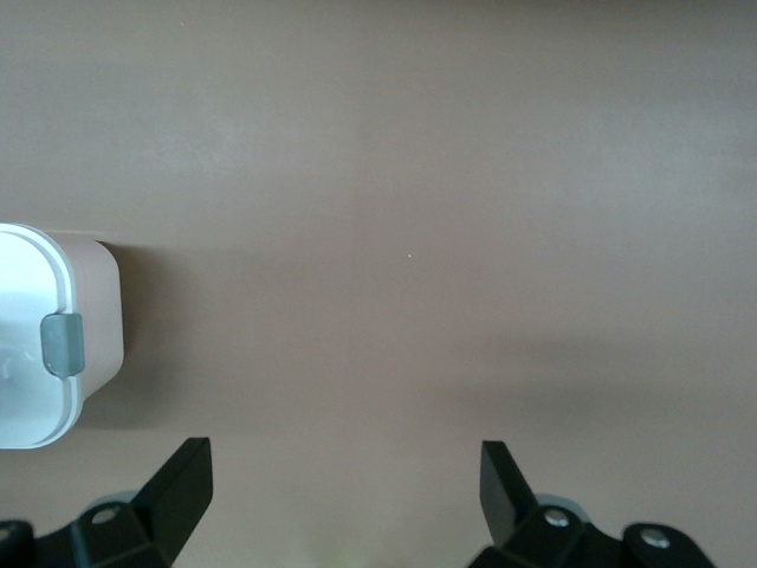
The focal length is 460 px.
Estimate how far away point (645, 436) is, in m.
0.639
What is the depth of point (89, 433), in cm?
63.9
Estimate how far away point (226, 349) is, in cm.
62.1
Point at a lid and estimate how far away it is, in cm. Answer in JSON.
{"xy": [40, 322], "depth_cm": 44.9}
